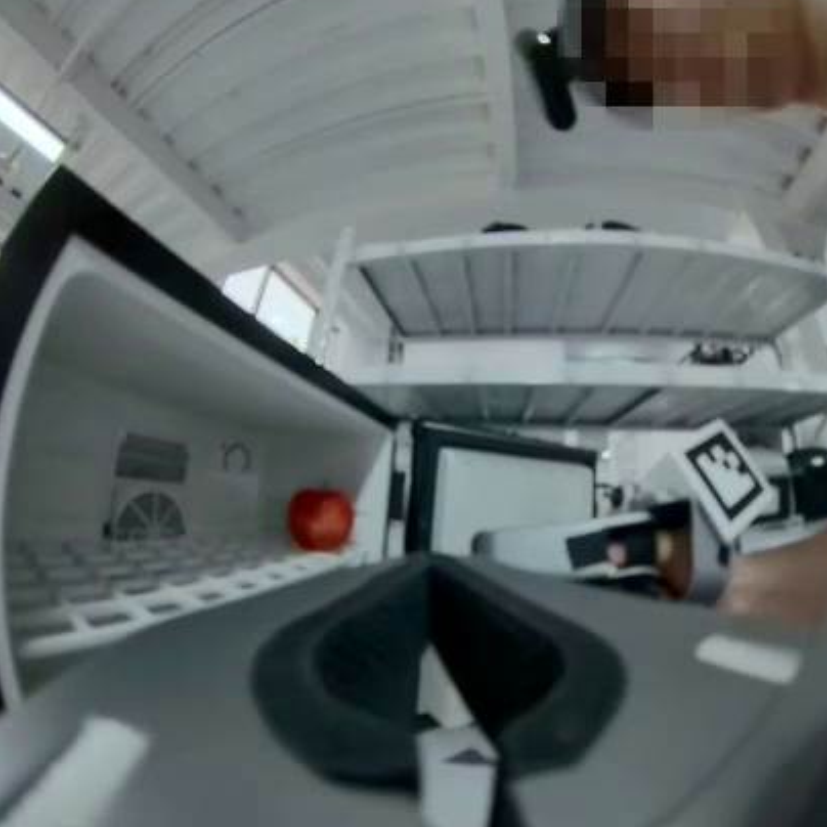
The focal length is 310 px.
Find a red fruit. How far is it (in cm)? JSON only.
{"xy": [320, 518], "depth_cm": 30.6}
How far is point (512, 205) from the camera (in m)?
1.433
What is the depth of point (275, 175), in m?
1.521
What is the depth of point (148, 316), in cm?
11.5
